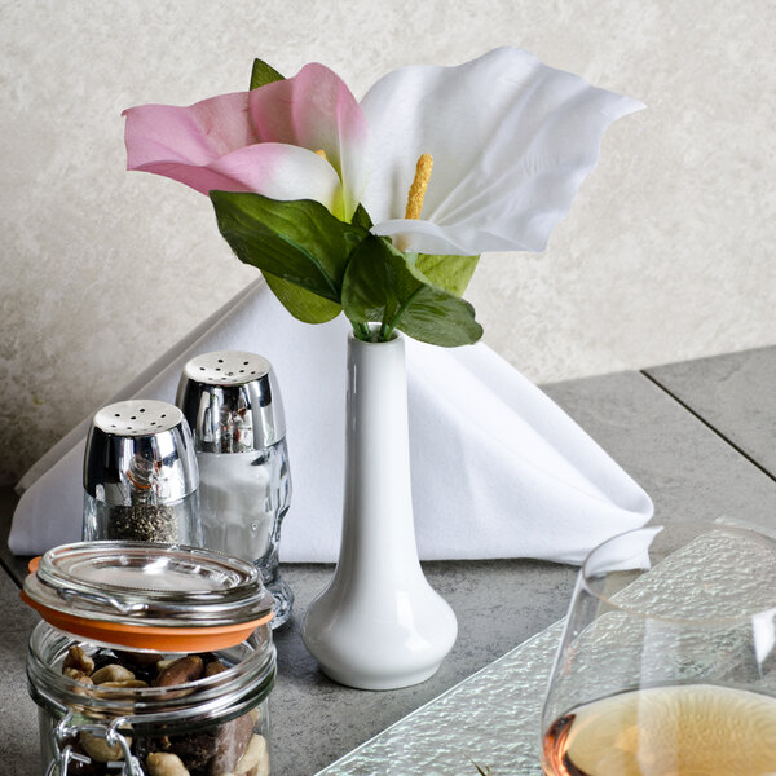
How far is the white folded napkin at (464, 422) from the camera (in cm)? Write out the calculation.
Opposite edges: (24, 475), (652, 499)
Physical span ≈ 25.6 cm
Apparent span = √((652 − 24)² + (499 − 475)²) = 628 px
Focal length ≈ 2340 px
Depth = focal length × physical span ÷ apparent span = 2340 × 25.6 ÷ 628 = 95.4 cm
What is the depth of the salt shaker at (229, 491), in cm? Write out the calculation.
Opposite edges: (219, 351), (274, 630)
Physical span ≈ 10.6 cm
Apparent span = √((274 − 219)² + (630 − 351)²) = 284 px
Depth = focal length × physical span ÷ apparent span = 2340 × 10.6 ÷ 284 = 87.3 cm
